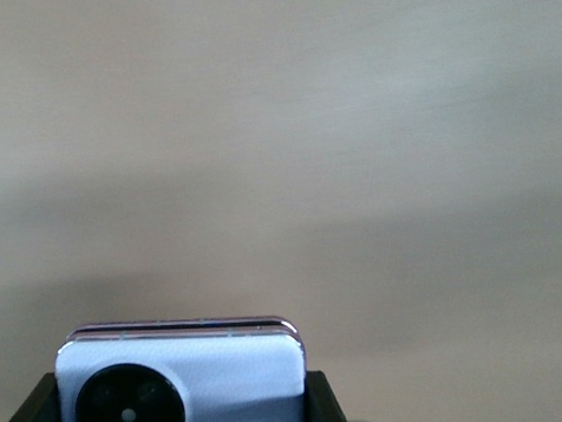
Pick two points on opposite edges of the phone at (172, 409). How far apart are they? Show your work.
True size ≈ 7.2 cm
Endpoints: (62, 410), (303, 408)
Size in pixels = √((303 − 62)² + (410 − 408)²) = 241 px
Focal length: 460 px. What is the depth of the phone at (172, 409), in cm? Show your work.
Distance = focal length × true size / size in pixels = 460 × 7.2 / 241 = 13.7 cm
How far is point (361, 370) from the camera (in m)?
0.301
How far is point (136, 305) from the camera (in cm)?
29.5
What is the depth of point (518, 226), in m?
0.287
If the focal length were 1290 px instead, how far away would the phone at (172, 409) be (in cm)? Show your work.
Distance = focal length × true size / size in pixels = 1290 × 7.2 / 241 = 38.5 cm
